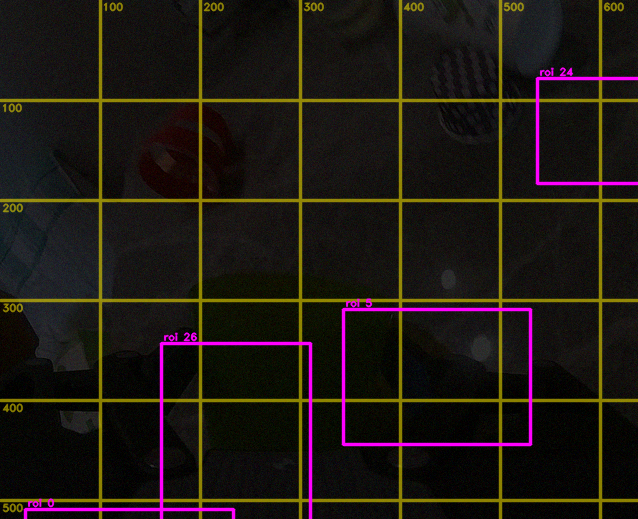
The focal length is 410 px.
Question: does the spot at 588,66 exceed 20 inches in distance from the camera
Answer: No

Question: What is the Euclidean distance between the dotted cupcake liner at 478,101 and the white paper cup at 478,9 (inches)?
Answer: 2.0

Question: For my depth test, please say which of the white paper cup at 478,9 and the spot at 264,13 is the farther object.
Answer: spot at 264,13

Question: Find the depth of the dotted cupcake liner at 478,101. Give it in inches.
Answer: 7.3

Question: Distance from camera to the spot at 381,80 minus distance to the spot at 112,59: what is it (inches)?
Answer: -14.7

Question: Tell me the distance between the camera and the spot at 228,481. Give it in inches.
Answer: 2.1

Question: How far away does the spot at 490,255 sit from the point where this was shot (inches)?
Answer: 7.0

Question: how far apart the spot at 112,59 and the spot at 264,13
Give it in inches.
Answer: 14.7

